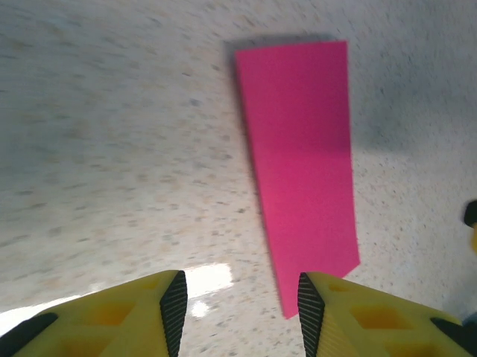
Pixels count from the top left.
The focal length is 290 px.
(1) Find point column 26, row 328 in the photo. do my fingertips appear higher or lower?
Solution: higher
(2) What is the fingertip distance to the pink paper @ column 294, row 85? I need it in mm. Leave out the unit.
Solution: 152
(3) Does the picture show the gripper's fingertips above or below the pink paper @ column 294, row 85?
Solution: below
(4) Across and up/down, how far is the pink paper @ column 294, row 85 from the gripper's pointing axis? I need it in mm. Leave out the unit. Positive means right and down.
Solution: (35, -38)
